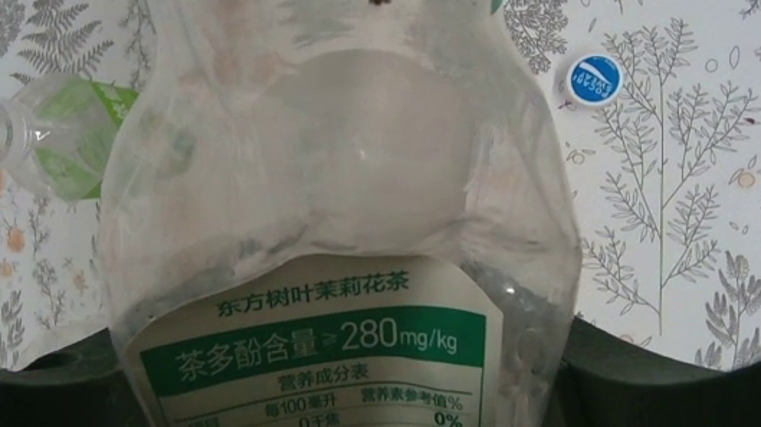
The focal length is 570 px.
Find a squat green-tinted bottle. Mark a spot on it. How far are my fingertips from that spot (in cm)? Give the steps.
Where the fingertips would meet: pixel (357, 256), depth ≈ 14.9 cm
Squat green-tinted bottle: pixel (49, 134), depth ≈ 27.1 cm
Forward = object depth − fingertip depth = 27.1 − 14.9 = 12.2 cm
Right of the fingertips ≈ -14.8 cm
Down from the fingertips ≈ -4.3 cm
Distance = √(forward² + right² + down²) = √(12.2² + (-14.8)² + (-4.3)²) = 19.7 cm
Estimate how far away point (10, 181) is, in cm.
45.0
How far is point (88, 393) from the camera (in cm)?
5.6
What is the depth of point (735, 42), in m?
0.292
